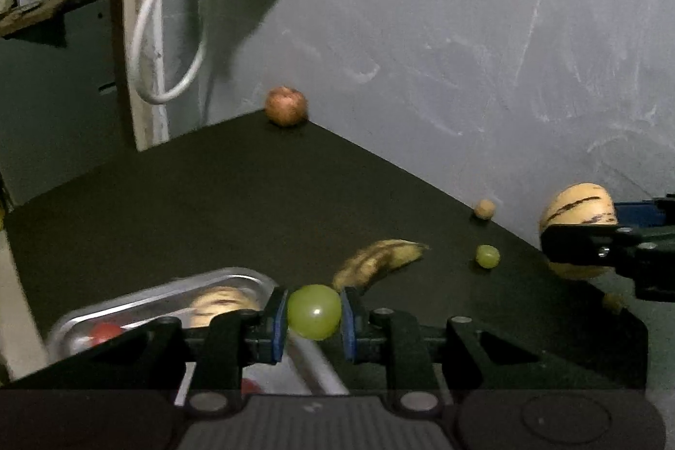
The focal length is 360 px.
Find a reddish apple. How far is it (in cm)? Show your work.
Location: (286, 105)
Opposite edges: (264, 107), (307, 107)
Span in pixels = 307 - 264 = 43 px
True span: about 6.7 cm
Depth = focal length * true span / span in pixels = 360 * 6.7 / 43 = 56.1 cm
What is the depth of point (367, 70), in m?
0.469
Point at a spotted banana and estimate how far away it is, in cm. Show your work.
Location: (382, 258)
Opposite edges: (369, 246), (383, 273)
Span in pixels = sqrt((383 - 369)^2 + (273 - 246)^2) = 30 px
True span: about 2.8 cm
Depth = focal length * true span / span in pixels = 360 * 2.8 / 30 = 33.6 cm
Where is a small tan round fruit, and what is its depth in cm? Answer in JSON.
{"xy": [485, 208], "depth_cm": 41.7}
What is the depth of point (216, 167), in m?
0.441
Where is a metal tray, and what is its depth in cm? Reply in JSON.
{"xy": [136, 303], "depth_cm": 25.7}
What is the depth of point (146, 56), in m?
0.625
